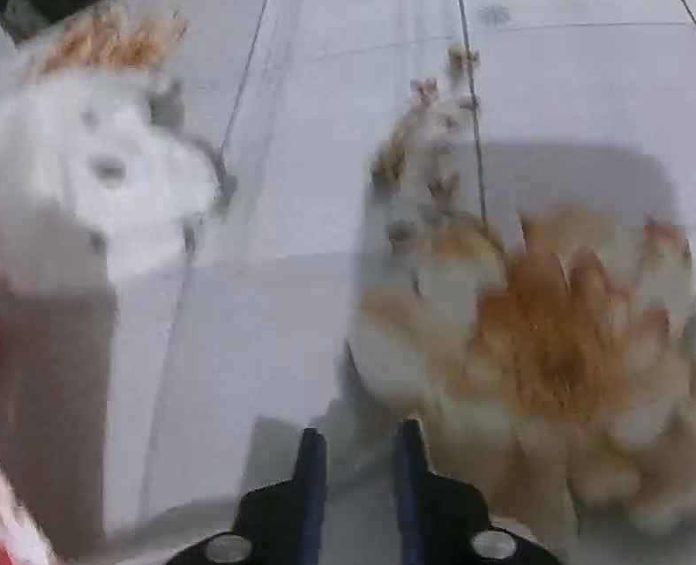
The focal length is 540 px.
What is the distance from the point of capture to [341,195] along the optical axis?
174 millimetres

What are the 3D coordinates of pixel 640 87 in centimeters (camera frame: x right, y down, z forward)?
(10.0, -6.8, 16.0)

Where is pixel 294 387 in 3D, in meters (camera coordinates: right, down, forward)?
(-0.015, 0.028, 0.146)

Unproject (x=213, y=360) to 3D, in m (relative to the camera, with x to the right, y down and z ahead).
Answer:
(-0.040, 0.023, 0.159)

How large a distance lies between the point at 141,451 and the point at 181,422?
1.7cm

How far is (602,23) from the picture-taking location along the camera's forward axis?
0.587ft

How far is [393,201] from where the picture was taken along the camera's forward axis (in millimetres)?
166

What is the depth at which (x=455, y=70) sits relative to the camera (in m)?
0.187

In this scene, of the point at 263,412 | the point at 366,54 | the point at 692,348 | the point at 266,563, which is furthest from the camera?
the point at 366,54

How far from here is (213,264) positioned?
0.177 meters

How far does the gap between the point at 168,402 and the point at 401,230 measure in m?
0.087

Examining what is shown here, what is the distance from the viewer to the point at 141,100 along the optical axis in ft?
0.649

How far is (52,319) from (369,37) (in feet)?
0.562

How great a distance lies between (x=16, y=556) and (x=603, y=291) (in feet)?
0.587

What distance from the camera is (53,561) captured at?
0.120m

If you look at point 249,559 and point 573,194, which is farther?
point 573,194

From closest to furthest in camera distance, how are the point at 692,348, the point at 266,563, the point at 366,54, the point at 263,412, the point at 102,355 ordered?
the point at 266,563 → the point at 692,348 → the point at 263,412 → the point at 102,355 → the point at 366,54

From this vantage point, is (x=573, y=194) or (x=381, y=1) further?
(x=381, y=1)

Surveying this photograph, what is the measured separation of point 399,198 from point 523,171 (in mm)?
39

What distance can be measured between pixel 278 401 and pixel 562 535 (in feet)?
0.267

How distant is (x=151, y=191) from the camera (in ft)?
0.603

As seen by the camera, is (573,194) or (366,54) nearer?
(573,194)

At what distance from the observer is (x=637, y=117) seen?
0.155 meters
